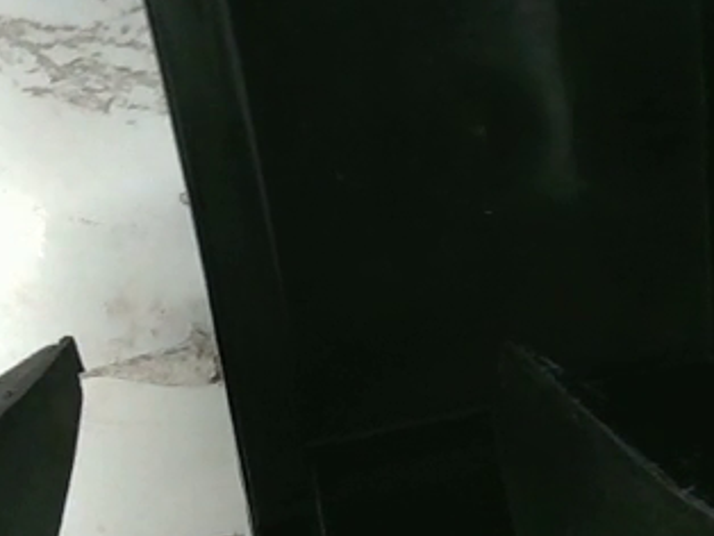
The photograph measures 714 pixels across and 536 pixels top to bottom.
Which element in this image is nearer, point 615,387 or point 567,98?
point 567,98

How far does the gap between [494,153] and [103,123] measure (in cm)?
8.2

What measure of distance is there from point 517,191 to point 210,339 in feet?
0.24

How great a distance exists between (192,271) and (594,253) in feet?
0.29

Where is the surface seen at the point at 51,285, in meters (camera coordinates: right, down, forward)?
(-0.065, 0.004, 0.184)

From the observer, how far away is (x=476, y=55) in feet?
0.61

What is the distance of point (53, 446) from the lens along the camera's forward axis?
5.27 inches

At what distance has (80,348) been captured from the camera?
189 mm

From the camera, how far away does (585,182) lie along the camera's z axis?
7.78 inches

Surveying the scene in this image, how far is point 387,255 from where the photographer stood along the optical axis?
0.638ft

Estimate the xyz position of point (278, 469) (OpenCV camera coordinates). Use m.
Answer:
(-0.012, 0.030, 0.132)

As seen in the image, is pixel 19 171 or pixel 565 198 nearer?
pixel 19 171

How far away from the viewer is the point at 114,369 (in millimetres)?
192

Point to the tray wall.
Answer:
(233, 271)

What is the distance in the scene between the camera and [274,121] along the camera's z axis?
0.18 meters

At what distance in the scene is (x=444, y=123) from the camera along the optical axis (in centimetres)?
18.8

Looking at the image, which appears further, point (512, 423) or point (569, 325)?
point (569, 325)

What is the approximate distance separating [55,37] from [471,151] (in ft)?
0.29
